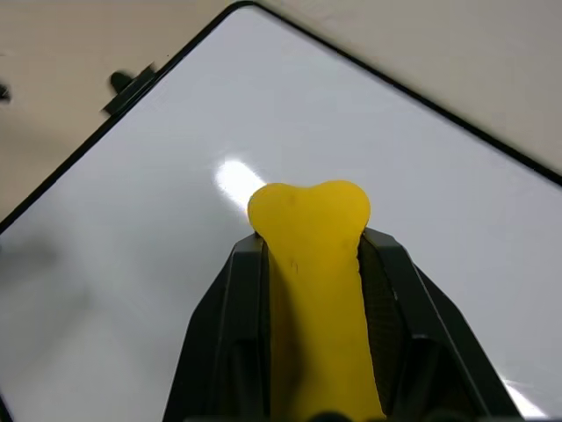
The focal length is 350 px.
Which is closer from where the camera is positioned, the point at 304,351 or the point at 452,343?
the point at 452,343

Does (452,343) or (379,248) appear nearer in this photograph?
(452,343)

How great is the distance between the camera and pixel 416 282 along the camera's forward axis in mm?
70

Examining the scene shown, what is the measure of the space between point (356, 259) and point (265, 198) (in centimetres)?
3.0

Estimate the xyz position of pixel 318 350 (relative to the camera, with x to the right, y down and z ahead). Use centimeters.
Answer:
(1.0, 3.4, 8.4)

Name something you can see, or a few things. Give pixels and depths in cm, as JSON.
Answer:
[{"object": "yellow eraser", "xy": [312, 264], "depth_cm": 9.2}]

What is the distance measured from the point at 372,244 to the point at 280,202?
0.028m

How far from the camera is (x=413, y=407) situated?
0.220 feet

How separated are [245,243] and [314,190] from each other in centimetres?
2.6

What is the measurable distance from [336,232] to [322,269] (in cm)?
1.1

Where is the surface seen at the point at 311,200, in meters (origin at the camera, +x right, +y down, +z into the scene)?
(0.010, -0.003, 0.098)

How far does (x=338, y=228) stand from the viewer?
95 millimetres

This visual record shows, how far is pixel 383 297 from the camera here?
0.074m

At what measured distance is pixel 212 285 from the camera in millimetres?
75

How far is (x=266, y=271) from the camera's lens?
8.4cm

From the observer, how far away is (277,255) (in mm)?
93

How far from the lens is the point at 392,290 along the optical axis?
6.9 centimetres
